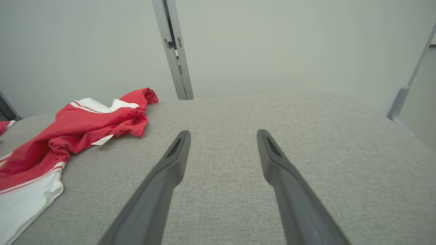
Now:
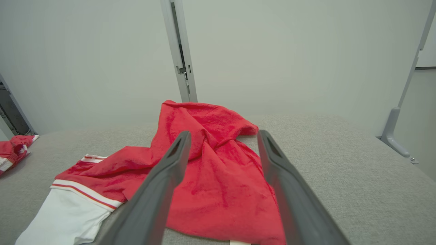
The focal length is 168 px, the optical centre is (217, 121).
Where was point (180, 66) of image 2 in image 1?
[169, 39]
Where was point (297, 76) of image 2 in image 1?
[301, 50]
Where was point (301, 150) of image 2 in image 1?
[306, 135]
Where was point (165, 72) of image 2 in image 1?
[152, 47]
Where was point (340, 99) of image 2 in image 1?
[346, 77]
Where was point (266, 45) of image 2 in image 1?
[267, 13]
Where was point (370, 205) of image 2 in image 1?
[391, 204]
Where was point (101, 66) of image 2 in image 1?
[80, 41]
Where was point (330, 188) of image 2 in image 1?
[342, 183]
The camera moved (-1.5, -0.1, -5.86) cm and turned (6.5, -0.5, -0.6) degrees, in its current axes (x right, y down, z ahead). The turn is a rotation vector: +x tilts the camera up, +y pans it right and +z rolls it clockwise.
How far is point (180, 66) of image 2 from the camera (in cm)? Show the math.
In image 1: (169, 39)
Lens distortion: small
Corrected for the turn = (169, 39) rotated by (-6.5, 0.5, 0.6) degrees = (174, 61)
Shift in x = 174 − 180 = -6 px, too small to triangulate
Depth ≈ 75.2 cm
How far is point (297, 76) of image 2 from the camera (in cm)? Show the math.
In image 1: (301, 50)
Lens distortion: small
Corrected for the turn = (301, 50) rotated by (-6.5, 0.5, 0.6) degrees = (300, 72)
Shift in y = 72 − 76 = -4 px, too small to triangulate
Depth ≈ 73.5 cm
